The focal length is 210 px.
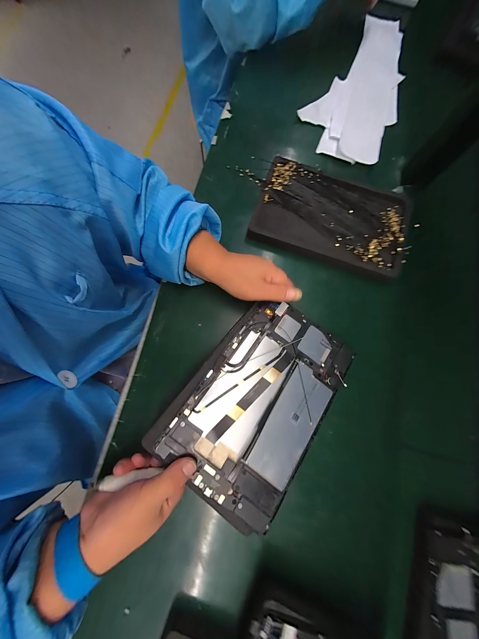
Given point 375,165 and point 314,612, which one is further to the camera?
point 375,165

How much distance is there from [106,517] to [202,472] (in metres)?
0.09

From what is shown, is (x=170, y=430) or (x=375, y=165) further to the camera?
(x=375, y=165)

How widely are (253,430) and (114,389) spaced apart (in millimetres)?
194

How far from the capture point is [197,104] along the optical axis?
0.69 m

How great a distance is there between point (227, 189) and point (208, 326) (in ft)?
0.80

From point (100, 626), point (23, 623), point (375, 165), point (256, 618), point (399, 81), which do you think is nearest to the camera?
point (23, 623)

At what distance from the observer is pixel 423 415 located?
308 millimetres

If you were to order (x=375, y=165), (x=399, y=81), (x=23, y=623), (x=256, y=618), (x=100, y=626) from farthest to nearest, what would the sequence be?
(x=399, y=81)
(x=375, y=165)
(x=100, y=626)
(x=256, y=618)
(x=23, y=623)

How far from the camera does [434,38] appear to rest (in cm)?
42.1

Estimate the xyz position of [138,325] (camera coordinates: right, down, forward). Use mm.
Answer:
(-152, 9, 324)

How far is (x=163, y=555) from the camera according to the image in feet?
0.85

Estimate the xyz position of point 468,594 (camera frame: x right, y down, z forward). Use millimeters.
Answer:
(263, 315, 246)

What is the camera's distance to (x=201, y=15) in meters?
0.51

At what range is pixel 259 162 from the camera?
366 millimetres

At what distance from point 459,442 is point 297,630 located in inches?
11.64

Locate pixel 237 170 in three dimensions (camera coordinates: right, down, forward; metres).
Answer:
(-0.003, -0.259, 0.373)

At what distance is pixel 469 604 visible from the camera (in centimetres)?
24.4

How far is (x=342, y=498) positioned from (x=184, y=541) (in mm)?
205

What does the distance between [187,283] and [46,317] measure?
0.17 m

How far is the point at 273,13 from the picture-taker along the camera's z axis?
0.37 meters

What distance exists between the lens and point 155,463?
0.24 m

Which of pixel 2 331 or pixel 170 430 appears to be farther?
pixel 170 430
